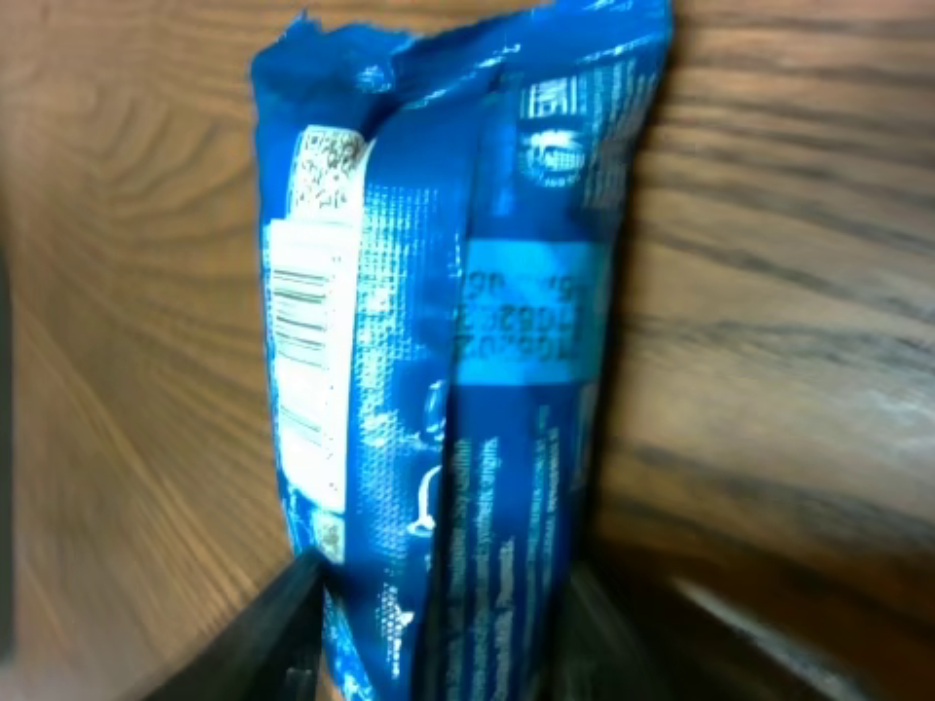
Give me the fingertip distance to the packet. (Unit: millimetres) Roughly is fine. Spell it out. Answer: Sixty-three millimetres.
